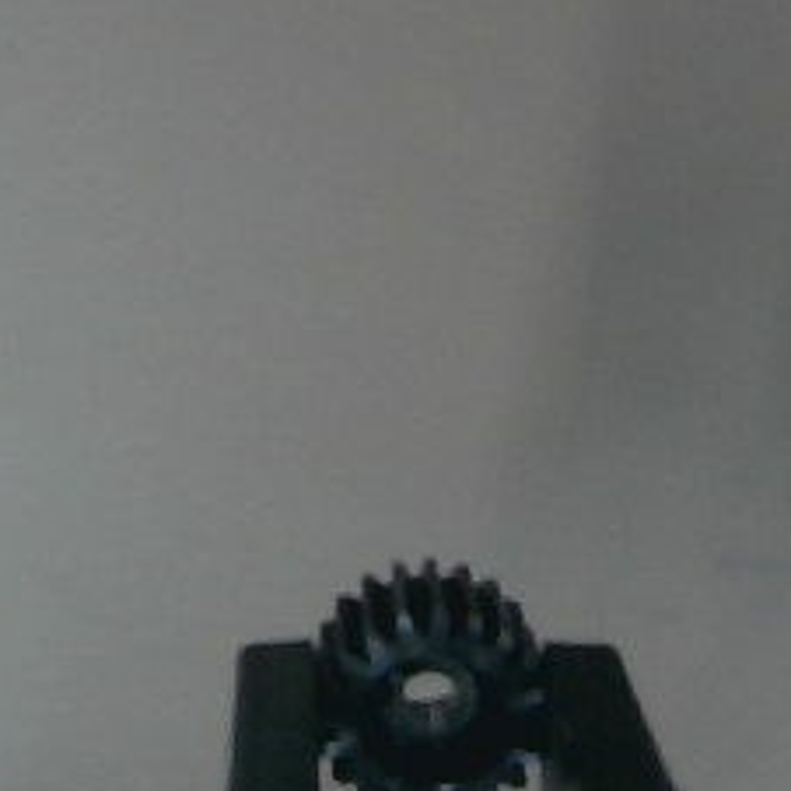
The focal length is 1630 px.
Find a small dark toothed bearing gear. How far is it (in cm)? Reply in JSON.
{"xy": [428, 659], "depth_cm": 14.6}
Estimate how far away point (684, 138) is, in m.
0.232
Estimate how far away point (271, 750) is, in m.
0.136
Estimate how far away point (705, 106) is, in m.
0.232
